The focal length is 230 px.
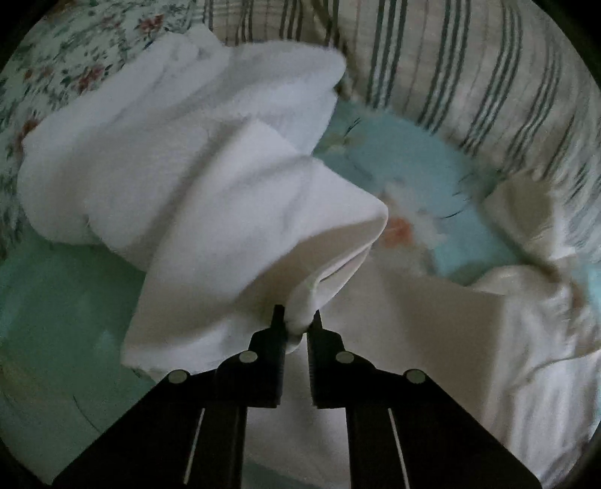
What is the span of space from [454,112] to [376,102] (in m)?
0.112

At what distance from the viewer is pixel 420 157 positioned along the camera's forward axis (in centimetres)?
23.9

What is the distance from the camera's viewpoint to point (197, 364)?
110mm

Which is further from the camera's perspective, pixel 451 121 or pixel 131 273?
pixel 451 121

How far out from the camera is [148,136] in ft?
0.415

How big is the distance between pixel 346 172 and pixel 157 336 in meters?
0.213

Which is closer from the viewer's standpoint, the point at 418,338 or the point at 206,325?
the point at 206,325

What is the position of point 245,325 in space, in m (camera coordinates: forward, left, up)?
(0.123, 0.028, -0.041)

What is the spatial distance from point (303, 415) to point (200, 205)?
0.129 meters

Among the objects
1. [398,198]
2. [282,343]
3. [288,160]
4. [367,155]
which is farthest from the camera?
[367,155]

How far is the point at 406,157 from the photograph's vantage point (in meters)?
0.237

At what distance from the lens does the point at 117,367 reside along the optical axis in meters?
0.112

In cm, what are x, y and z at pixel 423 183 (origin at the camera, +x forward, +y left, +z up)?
(22.3, -14.2, 7.6)

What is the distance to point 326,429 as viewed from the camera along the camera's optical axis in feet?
0.349

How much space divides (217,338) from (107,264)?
128 mm

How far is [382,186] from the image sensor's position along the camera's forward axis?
0.212 metres

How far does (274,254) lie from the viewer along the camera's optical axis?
128 millimetres
